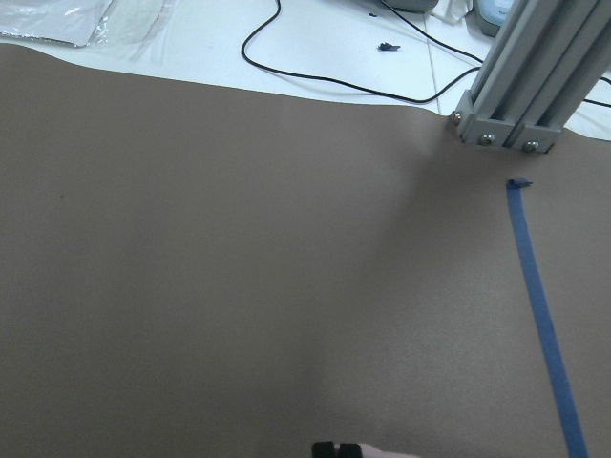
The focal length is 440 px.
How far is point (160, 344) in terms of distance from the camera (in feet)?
0.706

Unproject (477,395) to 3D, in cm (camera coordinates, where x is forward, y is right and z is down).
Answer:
(21.9, 8.5, 8.1)

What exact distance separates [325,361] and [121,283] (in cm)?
11.2

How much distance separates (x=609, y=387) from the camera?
228 mm

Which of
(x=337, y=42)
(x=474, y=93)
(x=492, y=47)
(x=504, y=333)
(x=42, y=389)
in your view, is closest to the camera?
(x=42, y=389)

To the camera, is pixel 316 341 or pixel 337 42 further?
pixel 337 42

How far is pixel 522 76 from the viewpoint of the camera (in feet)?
0.898

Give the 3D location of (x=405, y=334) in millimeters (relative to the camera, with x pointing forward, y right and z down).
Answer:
(233, 52, 54)

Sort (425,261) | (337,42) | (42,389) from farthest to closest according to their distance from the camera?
1. (337,42)
2. (425,261)
3. (42,389)

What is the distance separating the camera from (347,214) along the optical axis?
0.897ft

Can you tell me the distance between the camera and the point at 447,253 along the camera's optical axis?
266 mm

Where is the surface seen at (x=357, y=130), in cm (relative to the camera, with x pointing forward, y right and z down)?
(31.7, 3.7, -7.3)

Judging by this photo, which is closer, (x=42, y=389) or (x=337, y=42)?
(x=42, y=389)

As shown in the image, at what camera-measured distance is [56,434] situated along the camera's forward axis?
0.617 ft

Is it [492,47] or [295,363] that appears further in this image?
[492,47]

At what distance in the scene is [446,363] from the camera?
0.743 ft

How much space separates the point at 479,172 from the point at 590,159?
9.3 cm

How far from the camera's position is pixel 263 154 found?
0.965 feet

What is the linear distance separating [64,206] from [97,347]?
0.090 m

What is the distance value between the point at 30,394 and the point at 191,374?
70 mm

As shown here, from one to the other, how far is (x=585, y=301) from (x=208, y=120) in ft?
0.860

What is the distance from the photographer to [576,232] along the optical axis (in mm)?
287

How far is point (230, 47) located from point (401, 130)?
0.302 metres
